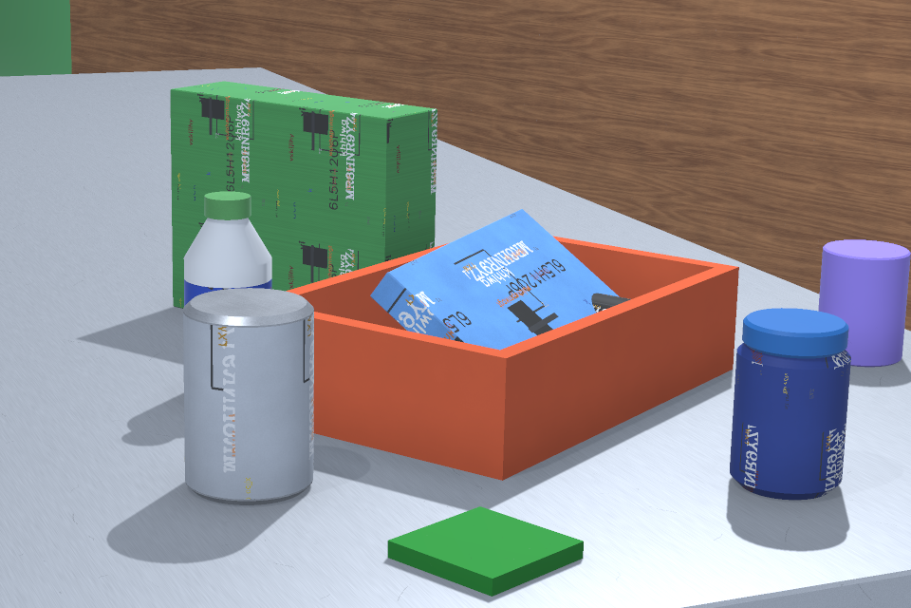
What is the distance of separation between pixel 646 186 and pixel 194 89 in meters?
3.798

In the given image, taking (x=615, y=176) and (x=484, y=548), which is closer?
(x=484, y=548)

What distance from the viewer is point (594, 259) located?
143.1 centimetres

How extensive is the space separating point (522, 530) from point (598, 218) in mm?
876

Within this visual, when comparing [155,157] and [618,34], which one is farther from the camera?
[618,34]

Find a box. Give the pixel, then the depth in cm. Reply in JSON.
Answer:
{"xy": [305, 176], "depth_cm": 142.8}

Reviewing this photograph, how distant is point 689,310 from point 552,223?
551mm

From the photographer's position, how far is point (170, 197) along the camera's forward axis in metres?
1.947

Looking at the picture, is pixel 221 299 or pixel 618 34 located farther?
pixel 618 34

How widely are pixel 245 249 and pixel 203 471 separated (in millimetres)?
206

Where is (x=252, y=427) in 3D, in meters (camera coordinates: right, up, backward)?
(-0.113, -0.069, -1.091)

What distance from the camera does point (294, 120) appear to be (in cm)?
142.3

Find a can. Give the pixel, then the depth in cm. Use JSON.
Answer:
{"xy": [249, 395], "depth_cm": 108.6}

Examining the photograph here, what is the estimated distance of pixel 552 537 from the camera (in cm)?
104.3

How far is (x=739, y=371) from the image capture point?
113.7 cm

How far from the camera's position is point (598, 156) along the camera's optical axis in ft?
17.388

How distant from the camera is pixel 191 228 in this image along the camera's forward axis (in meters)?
1.503

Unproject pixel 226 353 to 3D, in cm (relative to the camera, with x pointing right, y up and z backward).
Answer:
(-12.7, -2.8, -108.1)

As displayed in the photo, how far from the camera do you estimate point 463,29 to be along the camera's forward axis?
5524 mm
